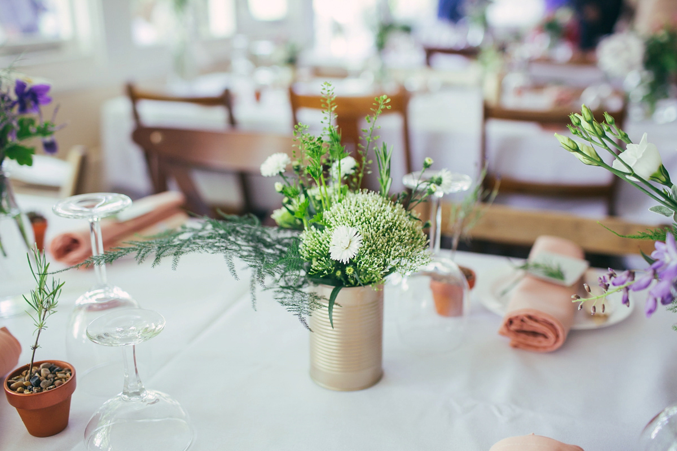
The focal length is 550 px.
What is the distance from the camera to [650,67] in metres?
2.43

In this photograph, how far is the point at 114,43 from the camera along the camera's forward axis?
134 inches

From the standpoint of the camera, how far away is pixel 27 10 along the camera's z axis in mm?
2998

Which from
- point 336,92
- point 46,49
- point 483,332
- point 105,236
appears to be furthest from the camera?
point 46,49

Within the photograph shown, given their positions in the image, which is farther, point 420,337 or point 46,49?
point 46,49

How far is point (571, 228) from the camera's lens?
4.26 ft

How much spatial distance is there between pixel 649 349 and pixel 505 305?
0.24m

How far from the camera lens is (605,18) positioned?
543 centimetres

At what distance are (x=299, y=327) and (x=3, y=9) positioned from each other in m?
2.85

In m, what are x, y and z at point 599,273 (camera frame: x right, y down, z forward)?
(0.52, 0.10, 1.09)

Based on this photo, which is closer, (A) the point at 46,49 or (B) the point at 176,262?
(B) the point at 176,262

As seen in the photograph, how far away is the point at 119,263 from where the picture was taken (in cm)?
122

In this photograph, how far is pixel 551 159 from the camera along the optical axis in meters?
2.17

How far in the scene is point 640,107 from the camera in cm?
245

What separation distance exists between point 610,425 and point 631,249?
2.12 feet

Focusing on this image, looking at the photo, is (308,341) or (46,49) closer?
(308,341)

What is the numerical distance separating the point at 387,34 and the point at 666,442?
300 centimetres

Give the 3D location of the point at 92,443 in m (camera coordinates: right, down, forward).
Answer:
(-0.30, 0.27, 0.67)

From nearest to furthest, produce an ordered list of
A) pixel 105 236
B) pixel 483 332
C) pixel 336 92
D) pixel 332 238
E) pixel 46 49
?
pixel 332 238 < pixel 483 332 < pixel 105 236 < pixel 336 92 < pixel 46 49

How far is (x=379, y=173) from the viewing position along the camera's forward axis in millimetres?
734

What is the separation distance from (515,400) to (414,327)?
21 cm

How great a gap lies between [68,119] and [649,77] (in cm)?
303

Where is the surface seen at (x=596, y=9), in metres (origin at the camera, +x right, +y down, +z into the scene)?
(2.47, -2.07, 5.24)
